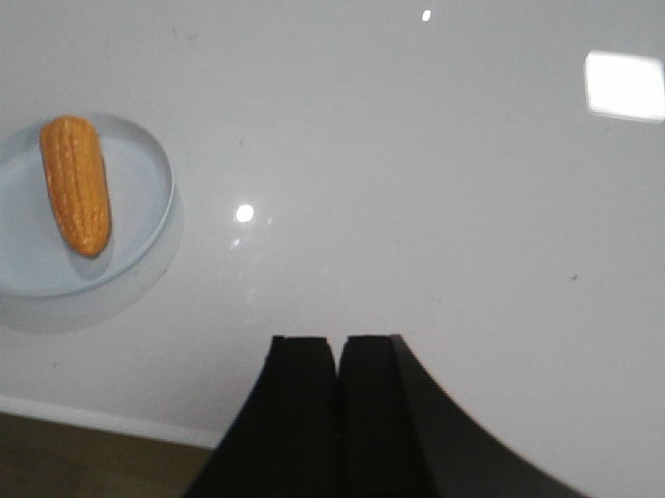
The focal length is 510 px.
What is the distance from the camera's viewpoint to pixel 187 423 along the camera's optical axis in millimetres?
373

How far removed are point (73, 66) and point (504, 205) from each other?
1.530 feet

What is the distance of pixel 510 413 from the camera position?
1.247ft

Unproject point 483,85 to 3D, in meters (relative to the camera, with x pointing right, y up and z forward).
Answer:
(0.163, 0.160, 0.543)

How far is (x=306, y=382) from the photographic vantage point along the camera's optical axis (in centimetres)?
9.6

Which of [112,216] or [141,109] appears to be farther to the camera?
[141,109]

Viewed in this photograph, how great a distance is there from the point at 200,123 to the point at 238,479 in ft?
1.576

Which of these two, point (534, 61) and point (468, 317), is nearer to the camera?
point (468, 317)

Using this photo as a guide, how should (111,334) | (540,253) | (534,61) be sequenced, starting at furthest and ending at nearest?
(534,61) → (540,253) → (111,334)

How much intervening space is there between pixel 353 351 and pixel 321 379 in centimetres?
1.4

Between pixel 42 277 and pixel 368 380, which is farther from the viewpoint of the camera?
pixel 42 277

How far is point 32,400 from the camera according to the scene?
37.9cm

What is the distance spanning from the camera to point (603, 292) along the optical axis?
16.87 inches

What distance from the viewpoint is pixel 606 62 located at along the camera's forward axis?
563mm

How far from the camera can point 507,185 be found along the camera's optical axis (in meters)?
0.481

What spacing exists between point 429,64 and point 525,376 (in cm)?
33.9

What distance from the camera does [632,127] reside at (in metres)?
0.517

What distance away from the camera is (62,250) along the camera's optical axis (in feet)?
1.436

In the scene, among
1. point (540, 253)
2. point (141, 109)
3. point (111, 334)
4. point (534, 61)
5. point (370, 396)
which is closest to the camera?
point (370, 396)

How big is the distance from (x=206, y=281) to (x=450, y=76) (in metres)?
0.335

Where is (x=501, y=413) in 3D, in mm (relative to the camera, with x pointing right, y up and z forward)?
(127, -130, 380)

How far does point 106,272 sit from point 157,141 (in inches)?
5.24

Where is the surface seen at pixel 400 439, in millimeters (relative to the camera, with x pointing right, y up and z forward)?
(11, -33, 83)
